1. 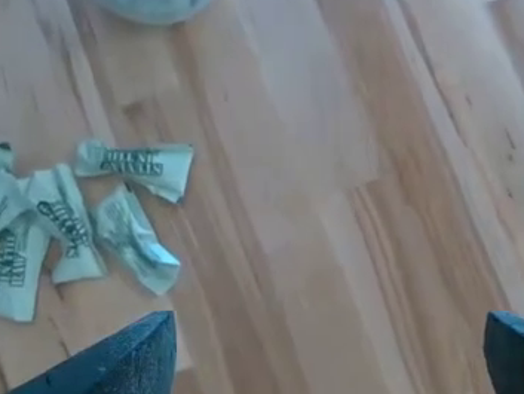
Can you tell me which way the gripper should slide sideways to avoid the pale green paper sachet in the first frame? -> right
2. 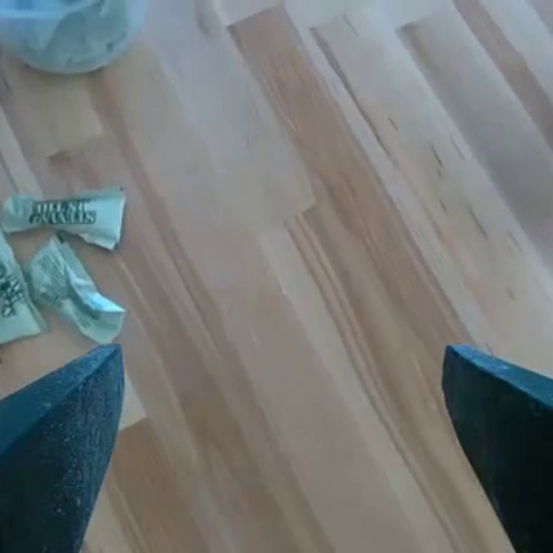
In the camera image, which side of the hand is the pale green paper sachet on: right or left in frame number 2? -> left
